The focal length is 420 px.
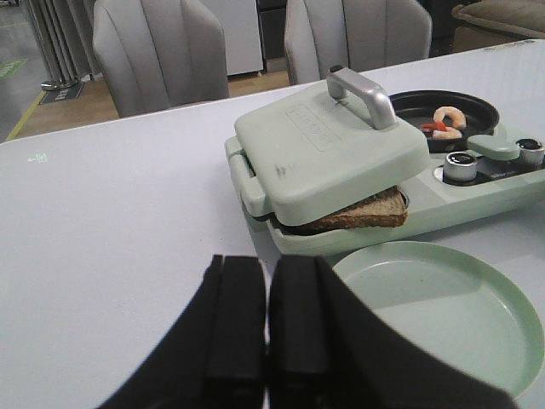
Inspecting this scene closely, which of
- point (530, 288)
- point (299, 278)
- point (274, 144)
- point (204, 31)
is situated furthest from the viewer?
point (204, 31)

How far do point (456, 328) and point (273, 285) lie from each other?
0.32 metres

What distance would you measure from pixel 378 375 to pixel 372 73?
960 millimetres

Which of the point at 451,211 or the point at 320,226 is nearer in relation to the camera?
the point at 320,226

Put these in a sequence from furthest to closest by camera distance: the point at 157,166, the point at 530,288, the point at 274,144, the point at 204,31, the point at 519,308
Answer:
the point at 204,31 → the point at 157,166 → the point at 274,144 → the point at 530,288 → the point at 519,308

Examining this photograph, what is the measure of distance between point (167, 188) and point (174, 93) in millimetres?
1197

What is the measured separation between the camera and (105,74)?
150.3 cm

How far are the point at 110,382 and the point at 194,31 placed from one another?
4.868 ft

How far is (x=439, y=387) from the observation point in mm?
62

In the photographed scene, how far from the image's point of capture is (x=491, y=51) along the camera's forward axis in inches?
39.28

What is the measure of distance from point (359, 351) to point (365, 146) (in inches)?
14.01

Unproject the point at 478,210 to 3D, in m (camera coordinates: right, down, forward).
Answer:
(0.217, 0.027, 0.445)

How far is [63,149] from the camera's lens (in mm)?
775

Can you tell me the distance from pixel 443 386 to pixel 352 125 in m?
0.41

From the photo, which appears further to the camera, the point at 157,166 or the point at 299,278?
the point at 157,166

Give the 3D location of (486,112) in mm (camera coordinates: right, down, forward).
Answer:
(285, -97, 563)

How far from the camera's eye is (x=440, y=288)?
1.323ft

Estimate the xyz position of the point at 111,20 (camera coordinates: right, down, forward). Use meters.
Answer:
(-0.585, -0.597, 1.520)

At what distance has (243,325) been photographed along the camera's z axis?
85 millimetres

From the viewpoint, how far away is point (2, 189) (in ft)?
2.20

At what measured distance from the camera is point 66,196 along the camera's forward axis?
2.073 ft

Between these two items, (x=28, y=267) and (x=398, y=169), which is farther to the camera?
(x=28, y=267)

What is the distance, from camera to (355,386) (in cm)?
6.8
